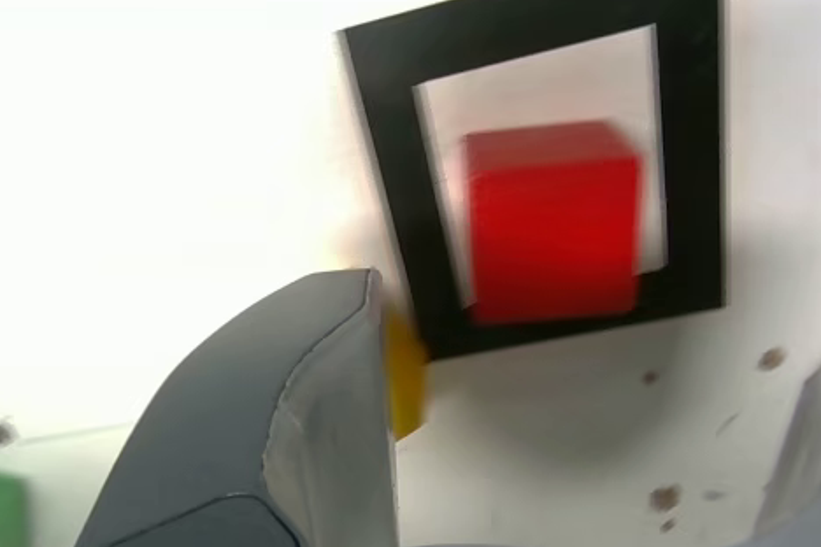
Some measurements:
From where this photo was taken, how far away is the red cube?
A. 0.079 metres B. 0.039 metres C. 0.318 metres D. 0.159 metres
D. 0.159 metres
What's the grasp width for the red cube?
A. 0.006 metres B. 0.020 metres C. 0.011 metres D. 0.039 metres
D. 0.039 metres
